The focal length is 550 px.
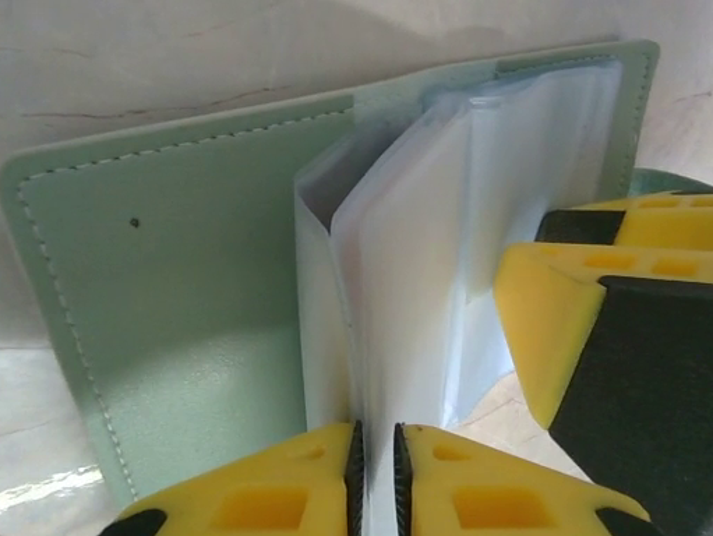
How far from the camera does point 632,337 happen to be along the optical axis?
0.095 meters

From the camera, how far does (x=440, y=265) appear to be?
0.421 ft

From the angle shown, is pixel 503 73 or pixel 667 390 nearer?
pixel 667 390

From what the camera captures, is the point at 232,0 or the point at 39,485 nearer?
the point at 232,0

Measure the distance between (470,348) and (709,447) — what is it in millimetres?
71

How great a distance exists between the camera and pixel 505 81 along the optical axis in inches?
4.88

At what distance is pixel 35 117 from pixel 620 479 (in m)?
0.118

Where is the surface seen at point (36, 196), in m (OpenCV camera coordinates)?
(-0.048, -0.011, 0.083)

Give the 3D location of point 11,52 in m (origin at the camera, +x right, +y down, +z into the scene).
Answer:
(-0.048, -0.030, 0.076)

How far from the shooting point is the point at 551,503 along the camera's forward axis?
0.064m

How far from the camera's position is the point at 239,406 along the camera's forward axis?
0.119 m

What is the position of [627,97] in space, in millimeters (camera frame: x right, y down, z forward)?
(76, -48, 149)

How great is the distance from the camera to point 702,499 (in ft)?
0.310

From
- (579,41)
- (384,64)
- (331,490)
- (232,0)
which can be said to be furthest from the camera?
(579,41)

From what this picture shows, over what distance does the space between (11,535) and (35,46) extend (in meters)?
0.095

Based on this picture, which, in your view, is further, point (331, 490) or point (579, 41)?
point (579, 41)

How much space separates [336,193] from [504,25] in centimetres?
5.6

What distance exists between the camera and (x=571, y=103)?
13.6 cm

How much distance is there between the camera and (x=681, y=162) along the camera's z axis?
196 millimetres

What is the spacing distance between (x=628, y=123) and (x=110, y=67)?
137 millimetres

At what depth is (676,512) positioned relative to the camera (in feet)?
0.322

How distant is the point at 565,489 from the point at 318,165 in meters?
0.069

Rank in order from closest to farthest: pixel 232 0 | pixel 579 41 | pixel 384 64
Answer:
pixel 232 0 → pixel 384 64 → pixel 579 41
